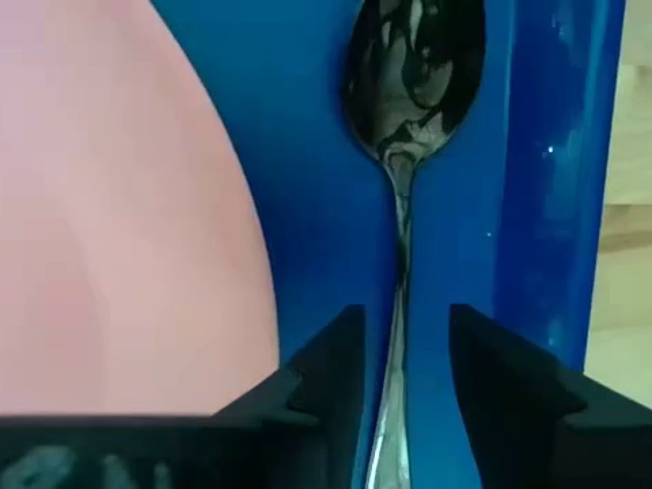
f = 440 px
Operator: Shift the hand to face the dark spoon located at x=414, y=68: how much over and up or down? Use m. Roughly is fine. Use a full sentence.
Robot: Centering the claw on the dark spoon located at x=414, y=68 means moving it 0.00 metres to the right and 0.06 metres up.
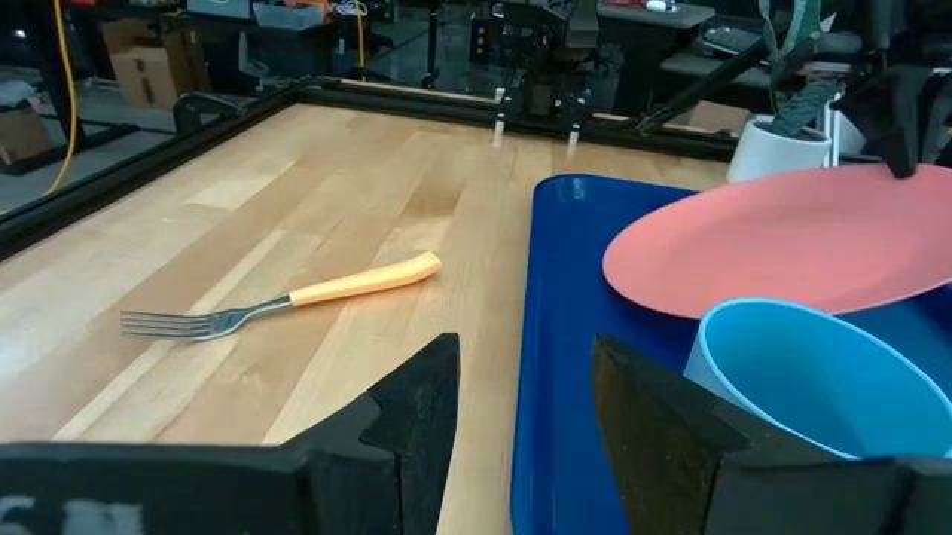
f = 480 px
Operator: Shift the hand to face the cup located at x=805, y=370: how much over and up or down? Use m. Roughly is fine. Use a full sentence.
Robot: Centering the claw on the cup located at x=805, y=370 means moving it 0.12 metres to the right and 0.05 metres down.
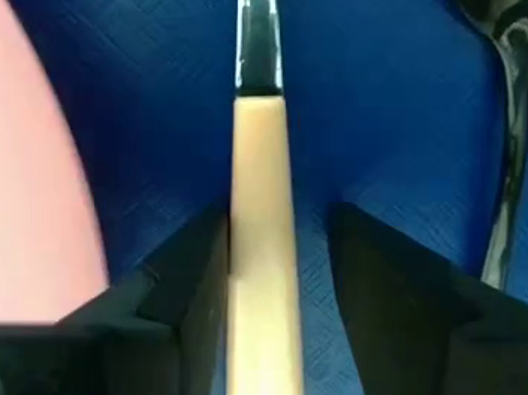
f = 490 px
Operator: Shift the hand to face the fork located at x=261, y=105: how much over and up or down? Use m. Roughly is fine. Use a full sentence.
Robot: Centering the claw on the fork located at x=261, y=105 means moving it 0.01 metres to the left and 0.03 metres up.
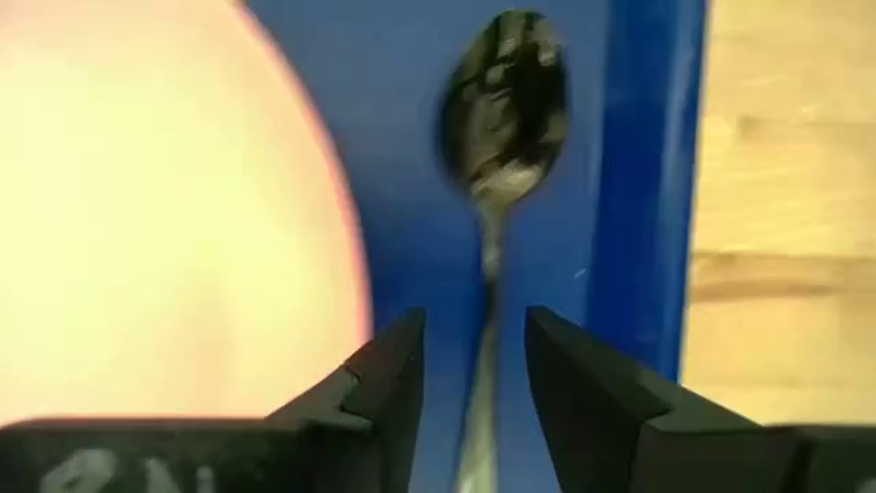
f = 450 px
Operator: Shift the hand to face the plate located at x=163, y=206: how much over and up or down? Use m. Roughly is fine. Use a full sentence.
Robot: Centering the claw on the plate located at x=163, y=206 means moving it 0.09 metres to the left and 0.02 metres up.
